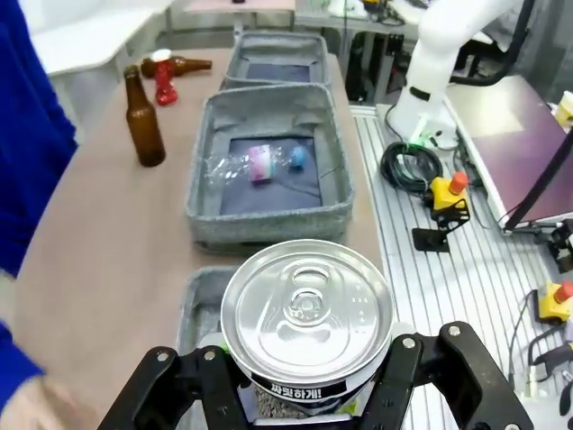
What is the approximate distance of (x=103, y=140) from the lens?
61.3 cm

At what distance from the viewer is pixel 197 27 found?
2924mm

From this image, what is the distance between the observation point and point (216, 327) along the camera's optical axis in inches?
15.13

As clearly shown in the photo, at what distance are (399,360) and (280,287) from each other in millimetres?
47

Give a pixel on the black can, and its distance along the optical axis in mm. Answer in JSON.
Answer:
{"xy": [306, 310], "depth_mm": 105}

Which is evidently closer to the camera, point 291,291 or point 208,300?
point 291,291

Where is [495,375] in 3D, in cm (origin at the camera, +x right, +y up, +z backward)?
(6.2, -4.7, -7.4)

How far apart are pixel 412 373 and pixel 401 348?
0.01m

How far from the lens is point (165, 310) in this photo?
40.4cm

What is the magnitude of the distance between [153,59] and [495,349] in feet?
2.98

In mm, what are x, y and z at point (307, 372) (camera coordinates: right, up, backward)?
(6, -47, -90)

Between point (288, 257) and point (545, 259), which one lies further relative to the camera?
point (545, 259)

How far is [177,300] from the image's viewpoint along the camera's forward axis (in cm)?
41.4

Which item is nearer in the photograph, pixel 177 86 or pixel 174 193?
pixel 174 193

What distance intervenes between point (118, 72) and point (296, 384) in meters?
1.45

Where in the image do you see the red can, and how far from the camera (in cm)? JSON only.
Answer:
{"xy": [165, 82], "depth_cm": 65.3}

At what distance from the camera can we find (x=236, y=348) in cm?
9.8

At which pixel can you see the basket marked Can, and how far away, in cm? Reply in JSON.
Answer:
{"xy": [278, 37], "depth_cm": 78.6}

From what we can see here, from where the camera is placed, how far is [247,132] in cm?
61.0

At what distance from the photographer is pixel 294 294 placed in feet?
0.36
